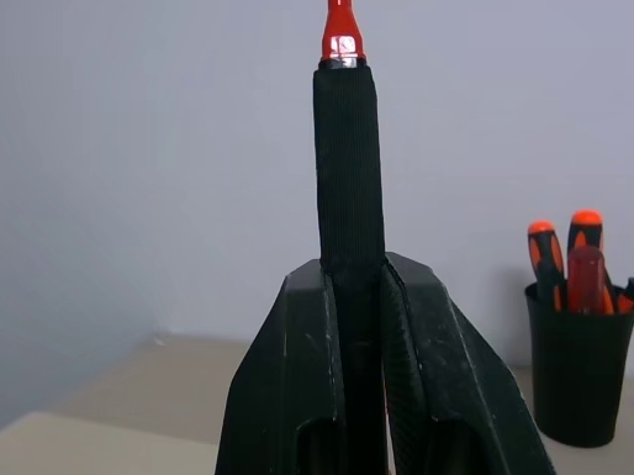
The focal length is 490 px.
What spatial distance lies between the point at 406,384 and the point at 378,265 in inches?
1.18

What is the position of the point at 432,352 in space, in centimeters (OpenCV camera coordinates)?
(1.5, 1.5, 6.5)

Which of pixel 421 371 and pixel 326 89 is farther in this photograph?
pixel 326 89

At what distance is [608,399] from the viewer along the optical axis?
37.8cm

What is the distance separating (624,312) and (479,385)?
14.34 inches

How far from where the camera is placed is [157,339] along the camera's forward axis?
0.622 metres

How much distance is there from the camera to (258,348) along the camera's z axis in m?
0.071

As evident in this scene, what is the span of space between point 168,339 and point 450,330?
0.598 m

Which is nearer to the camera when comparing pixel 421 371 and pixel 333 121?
pixel 421 371

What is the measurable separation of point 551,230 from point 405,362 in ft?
1.302

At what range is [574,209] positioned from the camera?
445 mm

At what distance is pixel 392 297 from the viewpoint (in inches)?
3.09

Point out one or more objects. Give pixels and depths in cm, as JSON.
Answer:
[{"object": "red marker", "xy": [345, 153], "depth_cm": 9.5}]

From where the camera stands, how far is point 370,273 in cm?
9.2

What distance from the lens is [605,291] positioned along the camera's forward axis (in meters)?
0.369

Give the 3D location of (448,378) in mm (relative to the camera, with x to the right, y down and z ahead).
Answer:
(17, 18, 62)

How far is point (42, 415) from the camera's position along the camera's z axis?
460mm
